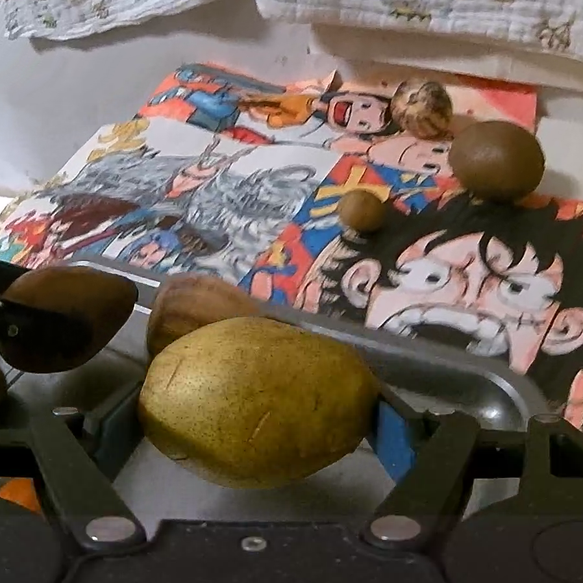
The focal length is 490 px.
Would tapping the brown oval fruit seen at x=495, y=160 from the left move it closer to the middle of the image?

no

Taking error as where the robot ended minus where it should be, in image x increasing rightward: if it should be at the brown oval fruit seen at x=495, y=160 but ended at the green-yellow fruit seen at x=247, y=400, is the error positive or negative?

negative

